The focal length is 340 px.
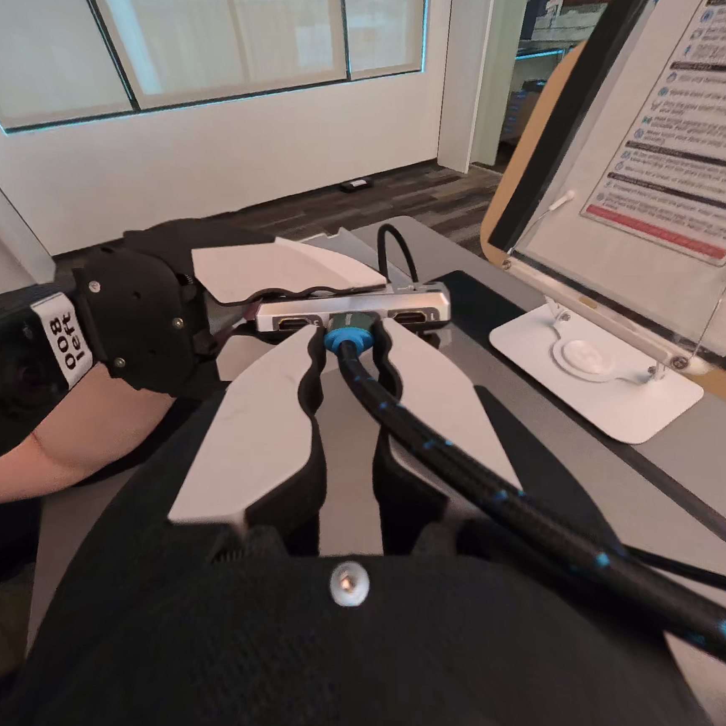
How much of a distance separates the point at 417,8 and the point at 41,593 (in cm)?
375.2

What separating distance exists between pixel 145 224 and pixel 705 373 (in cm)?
300.8

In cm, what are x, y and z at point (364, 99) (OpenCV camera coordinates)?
(0.6, -214.9, 265.4)

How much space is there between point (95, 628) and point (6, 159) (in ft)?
9.784

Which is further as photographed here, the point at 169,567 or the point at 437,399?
the point at 437,399

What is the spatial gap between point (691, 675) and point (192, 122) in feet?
9.912

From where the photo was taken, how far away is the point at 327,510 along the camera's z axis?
359 millimetres

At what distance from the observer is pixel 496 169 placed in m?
3.165

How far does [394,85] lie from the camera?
2.704m

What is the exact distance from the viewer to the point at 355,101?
262.8 cm

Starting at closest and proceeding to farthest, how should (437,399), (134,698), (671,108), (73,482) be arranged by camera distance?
(134,698)
(437,399)
(671,108)
(73,482)

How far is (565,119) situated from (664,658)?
17.89 inches

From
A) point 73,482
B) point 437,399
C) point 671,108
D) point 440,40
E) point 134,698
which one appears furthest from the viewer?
point 440,40

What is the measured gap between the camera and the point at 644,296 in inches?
12.47

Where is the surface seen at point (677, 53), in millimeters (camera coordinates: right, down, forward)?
(257, -255, 272)

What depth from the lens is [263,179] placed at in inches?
103.30

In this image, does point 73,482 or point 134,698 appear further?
point 73,482

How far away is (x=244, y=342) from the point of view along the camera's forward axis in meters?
0.172

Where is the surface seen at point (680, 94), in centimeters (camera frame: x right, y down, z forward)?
(26.2, -22.3, 27.6)

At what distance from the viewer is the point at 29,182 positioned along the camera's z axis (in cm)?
195.9

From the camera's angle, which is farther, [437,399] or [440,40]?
[440,40]

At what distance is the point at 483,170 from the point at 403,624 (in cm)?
380.3

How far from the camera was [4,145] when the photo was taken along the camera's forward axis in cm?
181.6
